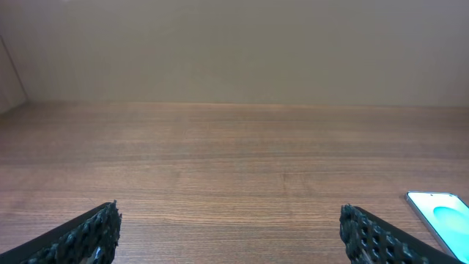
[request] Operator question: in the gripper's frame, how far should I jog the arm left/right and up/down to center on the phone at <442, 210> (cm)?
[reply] 27.8 centimeters right, 15.9 centimeters down
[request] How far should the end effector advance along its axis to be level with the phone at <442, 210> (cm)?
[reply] 16.7 centimeters
